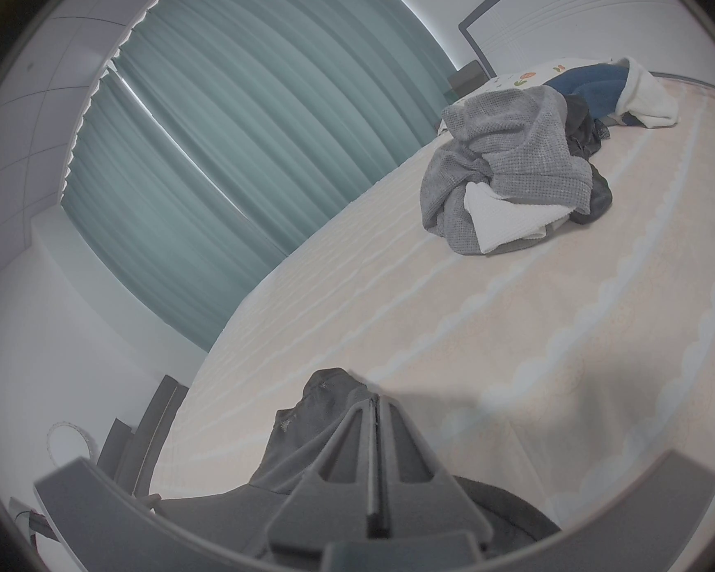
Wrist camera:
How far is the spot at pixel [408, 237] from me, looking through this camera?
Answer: Approximately 34.4 cm.
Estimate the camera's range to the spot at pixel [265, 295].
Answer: I'd say 88.7 cm.
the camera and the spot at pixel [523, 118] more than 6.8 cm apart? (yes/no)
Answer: Yes.
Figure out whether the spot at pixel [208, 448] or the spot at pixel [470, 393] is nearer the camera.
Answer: The spot at pixel [470, 393], it seems.
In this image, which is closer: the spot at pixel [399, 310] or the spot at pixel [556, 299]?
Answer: Should be the spot at pixel [556, 299].
